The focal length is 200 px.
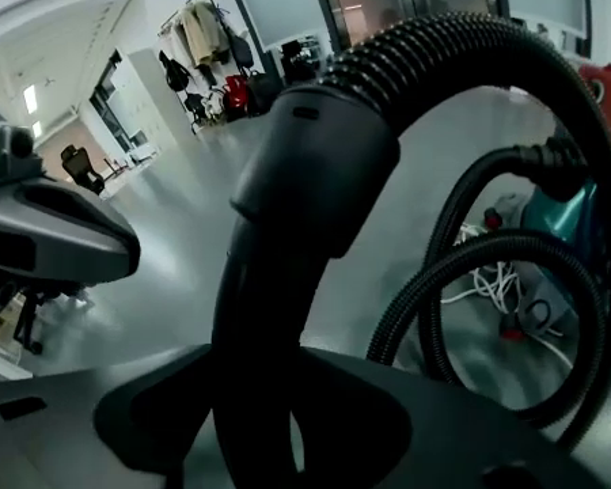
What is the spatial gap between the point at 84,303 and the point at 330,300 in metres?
1.08

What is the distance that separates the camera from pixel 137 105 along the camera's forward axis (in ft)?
7.59

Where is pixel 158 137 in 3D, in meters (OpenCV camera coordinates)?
(-2.472, -1.932, 2.767)

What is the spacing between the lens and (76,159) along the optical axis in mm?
1636

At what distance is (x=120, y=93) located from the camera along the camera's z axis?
7.121ft

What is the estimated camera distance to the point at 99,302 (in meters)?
0.58

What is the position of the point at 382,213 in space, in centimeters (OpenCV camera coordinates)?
(23.2, -9.1, 62.6)

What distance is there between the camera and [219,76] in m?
2.02

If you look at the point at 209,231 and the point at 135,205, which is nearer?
the point at 209,231

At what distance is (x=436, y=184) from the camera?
26.62 inches

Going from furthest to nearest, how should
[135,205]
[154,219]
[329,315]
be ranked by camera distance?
[135,205], [154,219], [329,315]

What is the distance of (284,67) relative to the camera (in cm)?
221.1

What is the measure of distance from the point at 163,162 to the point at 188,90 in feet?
4.29

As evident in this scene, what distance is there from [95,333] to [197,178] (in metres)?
1.10

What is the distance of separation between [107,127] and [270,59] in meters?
6.40

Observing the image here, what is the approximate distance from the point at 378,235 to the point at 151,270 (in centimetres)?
81.6

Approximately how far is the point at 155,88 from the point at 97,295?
3.25m

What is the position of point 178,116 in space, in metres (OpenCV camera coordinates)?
(-1.891, -2.085, 2.536)

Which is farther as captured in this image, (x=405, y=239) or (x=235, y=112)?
(x=235, y=112)

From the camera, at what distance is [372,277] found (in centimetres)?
49.6

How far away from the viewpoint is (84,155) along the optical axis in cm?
174.8

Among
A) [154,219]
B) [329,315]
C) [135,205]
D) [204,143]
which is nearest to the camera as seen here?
[329,315]

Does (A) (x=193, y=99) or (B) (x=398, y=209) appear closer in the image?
(B) (x=398, y=209)
